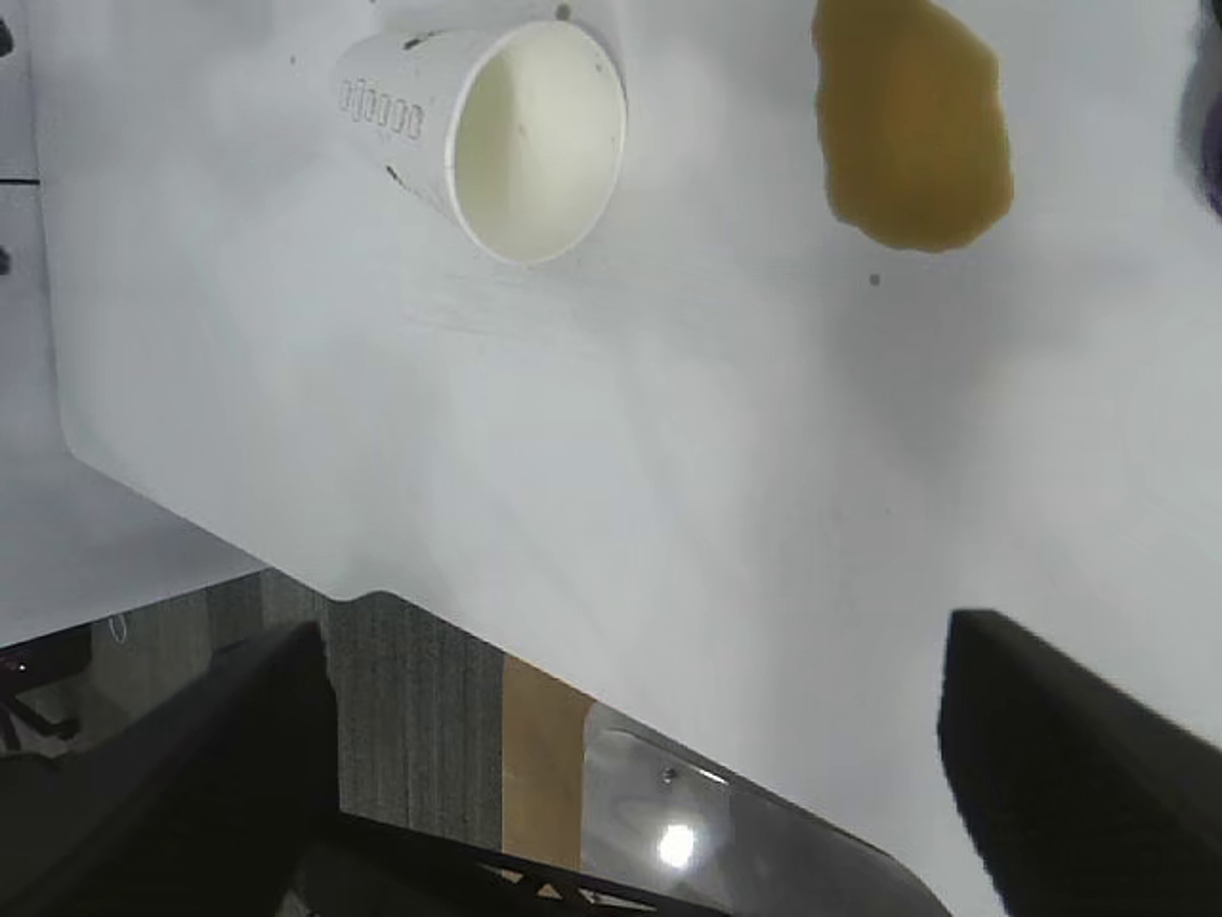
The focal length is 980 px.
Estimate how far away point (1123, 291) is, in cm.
28.8
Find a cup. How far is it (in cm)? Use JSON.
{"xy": [541, 148], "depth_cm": 40.7}
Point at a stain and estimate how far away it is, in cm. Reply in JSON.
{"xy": [913, 138], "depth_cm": 31.9}
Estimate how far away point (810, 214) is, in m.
0.346
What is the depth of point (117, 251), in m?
0.650
